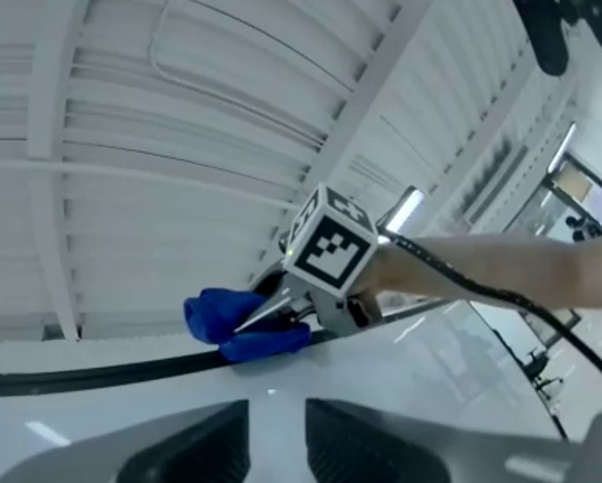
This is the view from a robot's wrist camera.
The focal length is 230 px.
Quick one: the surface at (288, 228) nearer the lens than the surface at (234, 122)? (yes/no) No
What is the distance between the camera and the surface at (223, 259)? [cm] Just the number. 166
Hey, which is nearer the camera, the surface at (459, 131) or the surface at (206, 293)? surface at (206, 293)
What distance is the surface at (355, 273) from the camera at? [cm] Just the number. 22
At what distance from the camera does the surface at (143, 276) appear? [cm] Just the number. 136
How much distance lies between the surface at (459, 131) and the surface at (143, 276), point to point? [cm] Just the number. 297
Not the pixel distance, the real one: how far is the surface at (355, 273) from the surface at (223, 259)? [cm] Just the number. 157
